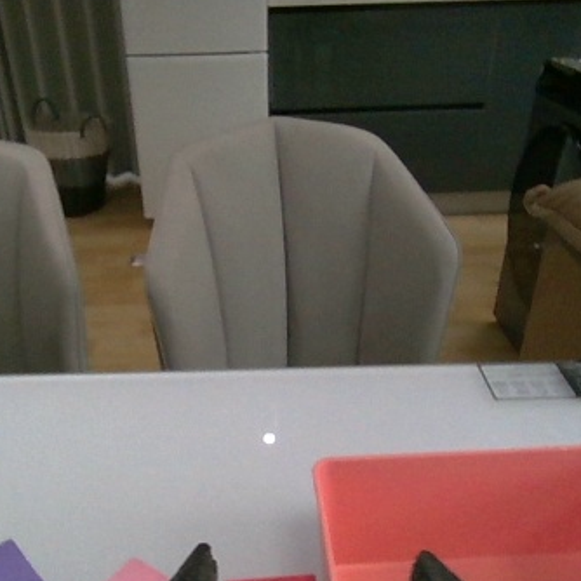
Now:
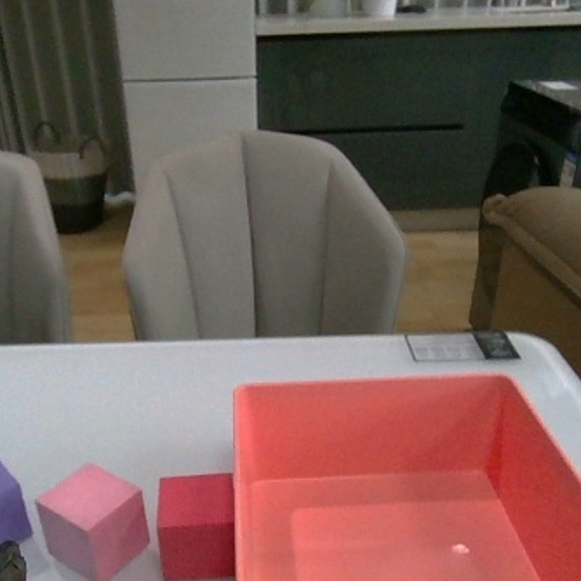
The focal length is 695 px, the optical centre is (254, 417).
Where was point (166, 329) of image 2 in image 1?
[192, 347]
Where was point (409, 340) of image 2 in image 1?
[484, 371]
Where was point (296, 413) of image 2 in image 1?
[388, 491]
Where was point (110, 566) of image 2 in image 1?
out of view
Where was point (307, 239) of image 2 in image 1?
[347, 241]
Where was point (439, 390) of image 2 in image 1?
[564, 464]
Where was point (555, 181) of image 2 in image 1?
out of view
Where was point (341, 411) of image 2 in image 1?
[443, 488]
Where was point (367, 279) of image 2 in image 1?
[416, 287]
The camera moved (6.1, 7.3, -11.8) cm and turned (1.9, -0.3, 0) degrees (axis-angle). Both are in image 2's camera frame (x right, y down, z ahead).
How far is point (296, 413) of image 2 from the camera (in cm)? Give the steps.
Match in image 1: (388, 491)
Lens distortion: small
Without the rotation = (388, 491) rotated by (-1.9, 0.3, 0) degrees = (392, 514)
Shift in y = 514 - 413 = 101 px
Pixels from centre = 514 - 417 = 97 px
Depth = (focal length * move down - pixels from centre * move ahead) / shift = (695 * 7.3 - 97 * (-11.8)) / 101 = (5073.5 - (-1144.6)) / 101 = 6218.1 / 101 = 61.6 cm
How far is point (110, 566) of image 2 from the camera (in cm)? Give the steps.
Match in image 1: out of view, so can't triangulate
Depth: about 55.2 cm
